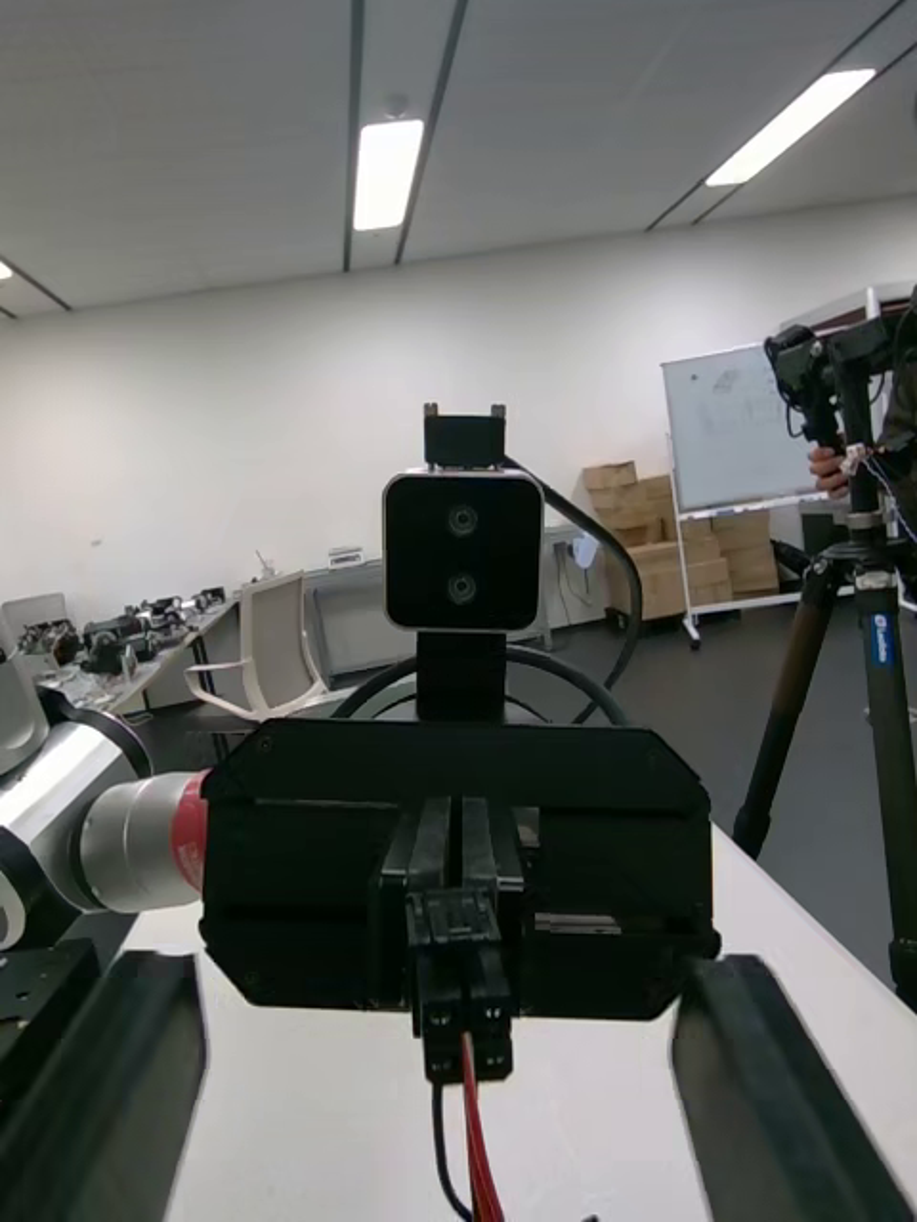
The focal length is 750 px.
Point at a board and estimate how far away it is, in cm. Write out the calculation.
Location: (726, 426)
Edge pixels: (724, 352), (747, 501)
Span in the image = sqrt((747 - 724)^2 + (501 - 352)^2) = 151 px
Physical span: about 91.4 cm
Distance = focal length * physical span / span in the image = 750 * 91.4 / 151 = 454.0 cm
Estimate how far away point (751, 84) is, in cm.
359.0
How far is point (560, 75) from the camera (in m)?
3.264
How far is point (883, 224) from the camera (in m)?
5.436
